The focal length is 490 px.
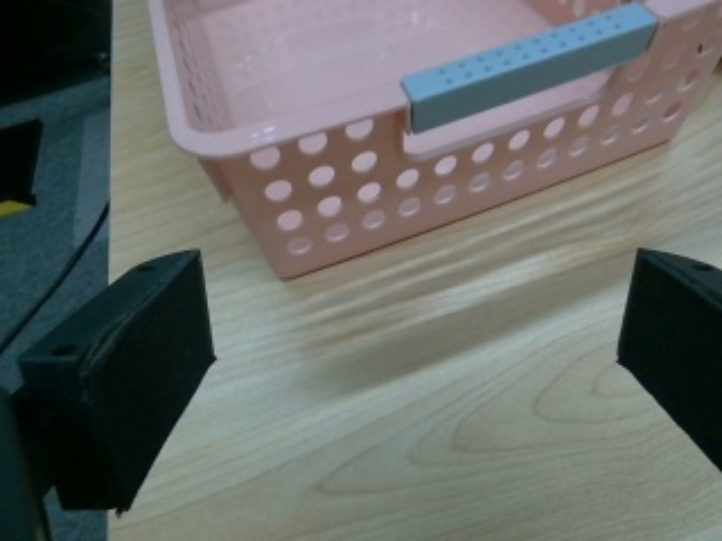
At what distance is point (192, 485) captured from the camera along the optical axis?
16.7 centimetres

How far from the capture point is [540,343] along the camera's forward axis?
177 millimetres

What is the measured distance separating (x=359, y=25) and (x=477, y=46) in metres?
0.079

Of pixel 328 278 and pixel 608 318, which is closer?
pixel 608 318

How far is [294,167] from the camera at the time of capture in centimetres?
15.4

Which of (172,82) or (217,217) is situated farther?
(217,217)

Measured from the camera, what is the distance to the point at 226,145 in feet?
0.449

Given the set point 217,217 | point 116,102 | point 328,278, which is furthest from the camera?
point 116,102

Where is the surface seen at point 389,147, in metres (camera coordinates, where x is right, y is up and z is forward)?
(0.009, 0.040, 0.159)

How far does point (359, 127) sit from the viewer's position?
15.1 cm

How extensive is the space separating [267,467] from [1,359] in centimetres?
103.3

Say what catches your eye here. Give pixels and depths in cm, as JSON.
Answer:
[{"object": "basket", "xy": [441, 158], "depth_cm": 17.4}]

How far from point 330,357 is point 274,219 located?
56 mm

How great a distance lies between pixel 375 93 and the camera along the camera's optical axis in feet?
0.452

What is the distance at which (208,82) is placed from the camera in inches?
9.61

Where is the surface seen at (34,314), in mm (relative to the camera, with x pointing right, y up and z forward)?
(-660, -89, 1008)

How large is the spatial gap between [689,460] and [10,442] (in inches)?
6.86

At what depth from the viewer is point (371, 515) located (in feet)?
0.506
